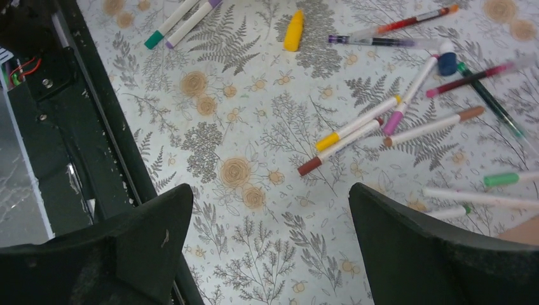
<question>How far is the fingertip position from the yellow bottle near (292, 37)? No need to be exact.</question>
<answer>29 centimeters</answer>
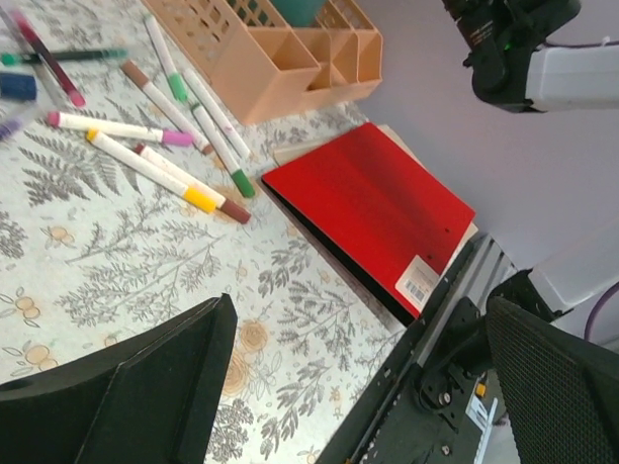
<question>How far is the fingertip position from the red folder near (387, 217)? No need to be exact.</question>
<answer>42 centimeters</answer>
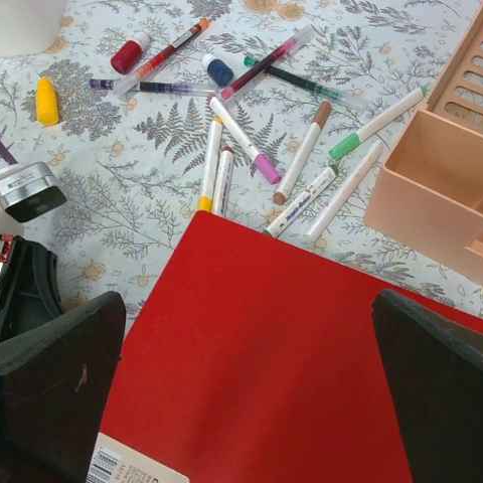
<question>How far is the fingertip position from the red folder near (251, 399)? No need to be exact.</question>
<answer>19 centimeters</answer>
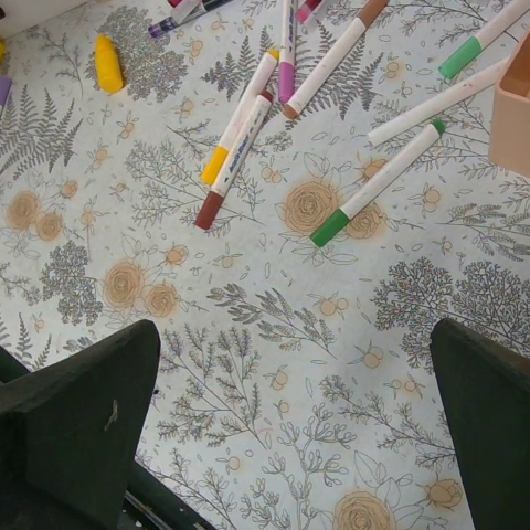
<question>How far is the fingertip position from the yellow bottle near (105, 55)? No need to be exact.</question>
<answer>40 centimeters</answer>
